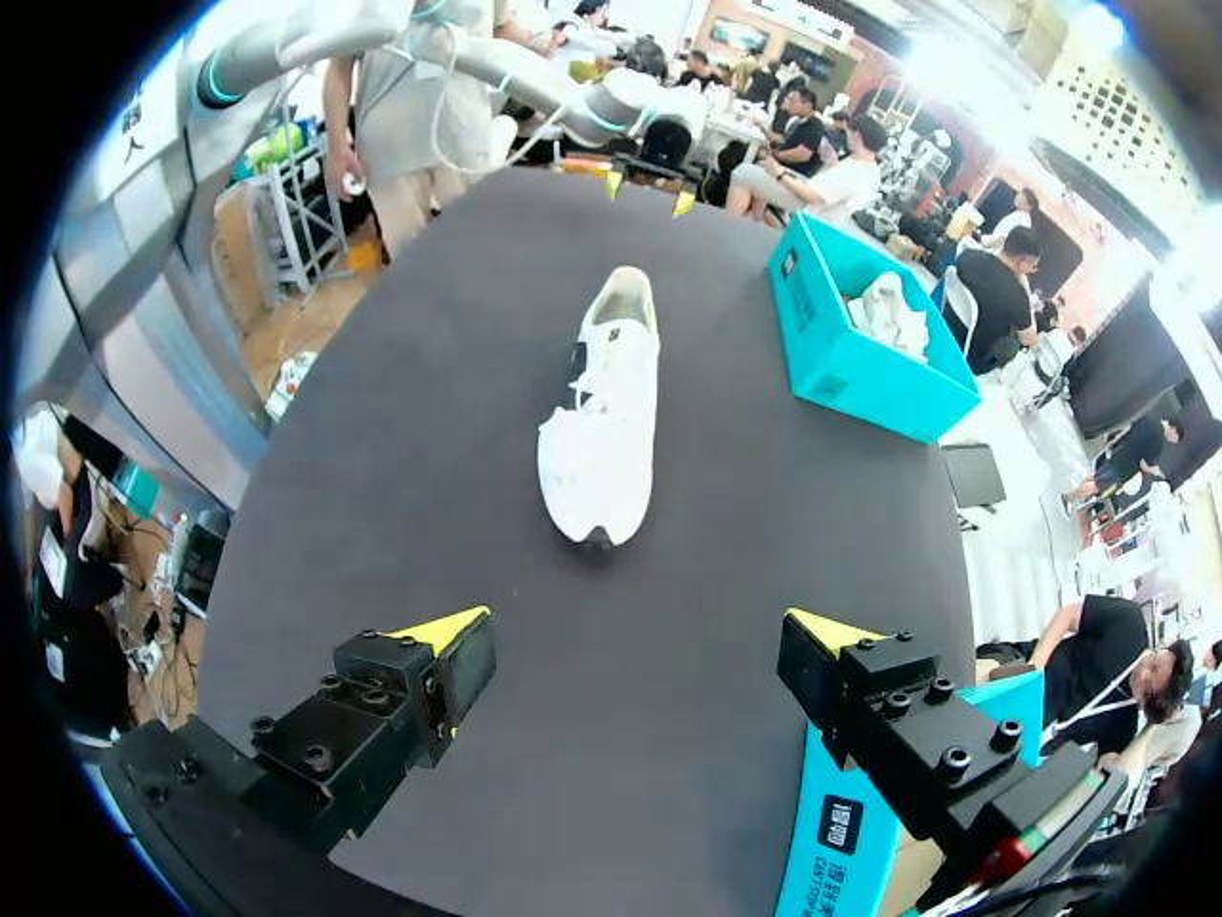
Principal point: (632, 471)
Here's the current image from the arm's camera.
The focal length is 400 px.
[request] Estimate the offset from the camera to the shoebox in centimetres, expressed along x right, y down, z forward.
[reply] (26.7, -12.9, 46.8)
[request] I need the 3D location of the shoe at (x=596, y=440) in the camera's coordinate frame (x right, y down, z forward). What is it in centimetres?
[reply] (-3.5, -2.5, 33.4)
